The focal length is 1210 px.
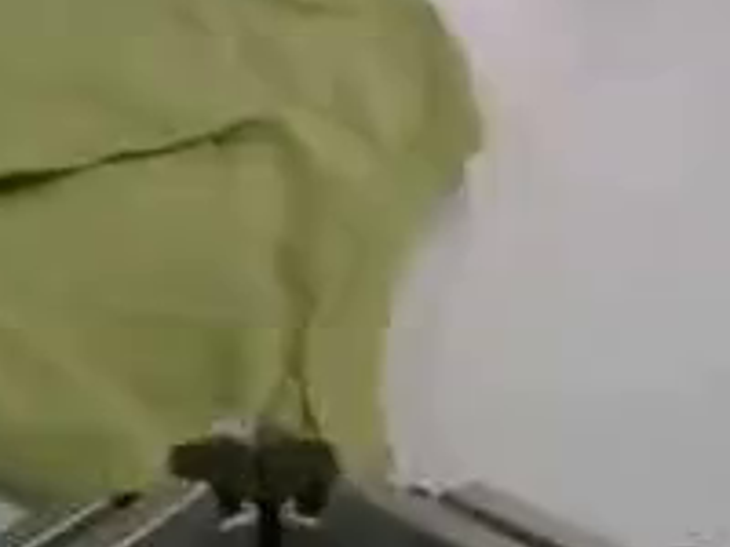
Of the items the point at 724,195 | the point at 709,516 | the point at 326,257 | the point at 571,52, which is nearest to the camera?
the point at 709,516

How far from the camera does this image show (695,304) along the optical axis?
32.5 cm

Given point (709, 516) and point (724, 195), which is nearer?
point (709, 516)

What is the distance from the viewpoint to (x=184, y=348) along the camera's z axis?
0.274 meters

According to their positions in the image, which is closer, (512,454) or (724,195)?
(512,454)

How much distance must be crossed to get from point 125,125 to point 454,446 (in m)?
0.140

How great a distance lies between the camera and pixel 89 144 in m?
0.331

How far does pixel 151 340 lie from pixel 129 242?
1.46 inches

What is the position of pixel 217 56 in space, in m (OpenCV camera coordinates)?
(-0.049, -0.070, 0.387)

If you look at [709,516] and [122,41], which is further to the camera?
[122,41]

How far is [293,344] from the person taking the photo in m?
0.283

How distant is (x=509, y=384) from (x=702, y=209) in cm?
11.3

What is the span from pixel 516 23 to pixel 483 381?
210 mm

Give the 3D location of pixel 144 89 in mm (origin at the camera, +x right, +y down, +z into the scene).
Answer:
(-68, -56, 363)

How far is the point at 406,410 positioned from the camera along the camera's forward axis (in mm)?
273

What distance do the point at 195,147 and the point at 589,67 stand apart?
0.530 feet

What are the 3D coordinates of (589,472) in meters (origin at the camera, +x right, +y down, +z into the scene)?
(0.047, 0.042, 0.267)

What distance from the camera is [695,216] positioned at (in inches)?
14.27

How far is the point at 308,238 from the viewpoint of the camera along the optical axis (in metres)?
0.316

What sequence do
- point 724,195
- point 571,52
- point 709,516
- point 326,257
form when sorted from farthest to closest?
point 571,52
point 724,195
point 326,257
point 709,516

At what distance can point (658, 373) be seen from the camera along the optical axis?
0.299 meters

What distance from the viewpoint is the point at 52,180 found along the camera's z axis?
0.317 metres

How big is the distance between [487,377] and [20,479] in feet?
0.359
